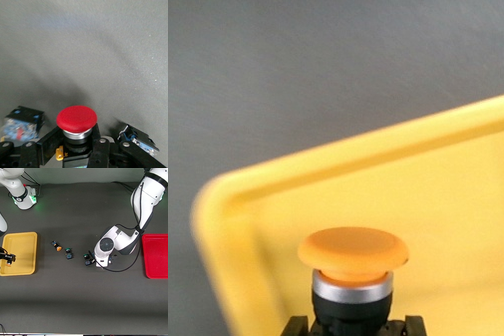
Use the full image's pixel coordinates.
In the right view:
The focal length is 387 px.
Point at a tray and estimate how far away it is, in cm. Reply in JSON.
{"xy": [490, 225], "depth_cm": 28.3}
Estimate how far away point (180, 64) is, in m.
0.276
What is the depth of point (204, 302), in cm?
31.4
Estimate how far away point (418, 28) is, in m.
0.260
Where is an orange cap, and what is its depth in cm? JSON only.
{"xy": [353, 251], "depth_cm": 14.5}
